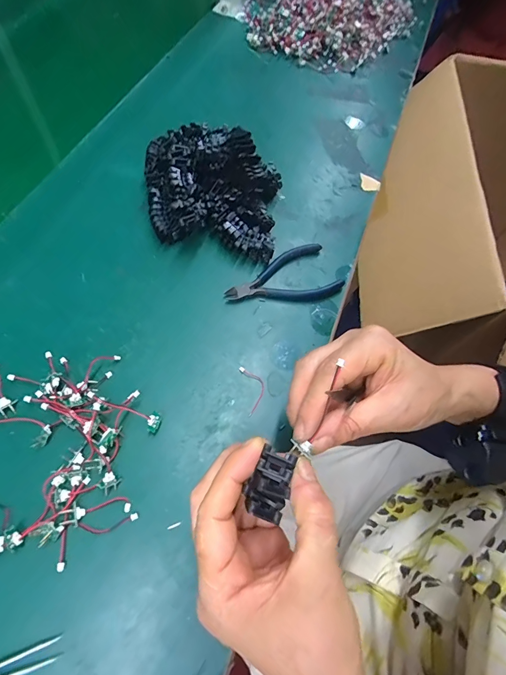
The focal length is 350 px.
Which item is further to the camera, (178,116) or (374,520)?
(178,116)

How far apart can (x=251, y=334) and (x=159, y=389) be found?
9.7 cm

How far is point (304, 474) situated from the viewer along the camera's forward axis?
0.635ft

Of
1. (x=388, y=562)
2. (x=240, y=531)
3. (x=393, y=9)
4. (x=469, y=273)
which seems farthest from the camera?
(x=393, y=9)

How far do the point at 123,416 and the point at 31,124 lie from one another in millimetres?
1164

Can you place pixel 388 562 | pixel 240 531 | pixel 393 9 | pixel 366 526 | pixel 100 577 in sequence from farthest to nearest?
pixel 393 9
pixel 366 526
pixel 388 562
pixel 100 577
pixel 240 531

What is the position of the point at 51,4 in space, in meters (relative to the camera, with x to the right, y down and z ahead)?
(-0.648, -1.072, 1.130)

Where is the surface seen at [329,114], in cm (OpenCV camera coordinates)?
(11.0, -32.2, 50.5)

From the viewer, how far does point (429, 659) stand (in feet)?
0.812

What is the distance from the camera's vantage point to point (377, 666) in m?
0.282

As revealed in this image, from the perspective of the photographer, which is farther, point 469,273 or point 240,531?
point 469,273

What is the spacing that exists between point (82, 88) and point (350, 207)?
141.4 centimetres

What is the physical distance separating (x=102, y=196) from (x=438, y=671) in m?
0.510

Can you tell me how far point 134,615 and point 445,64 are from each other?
931mm

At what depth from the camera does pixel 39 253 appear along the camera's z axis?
1.139ft

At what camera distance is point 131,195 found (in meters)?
0.395

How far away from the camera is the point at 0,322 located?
31.1 cm

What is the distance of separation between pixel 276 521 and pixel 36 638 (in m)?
0.176

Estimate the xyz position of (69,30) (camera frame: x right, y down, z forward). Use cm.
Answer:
(-62.3, -104.0, 118.8)

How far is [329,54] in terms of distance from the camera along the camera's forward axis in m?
0.589

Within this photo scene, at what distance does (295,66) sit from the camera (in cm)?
56.2

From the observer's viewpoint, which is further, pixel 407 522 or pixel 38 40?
pixel 38 40

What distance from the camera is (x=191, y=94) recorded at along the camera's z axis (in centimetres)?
50.1
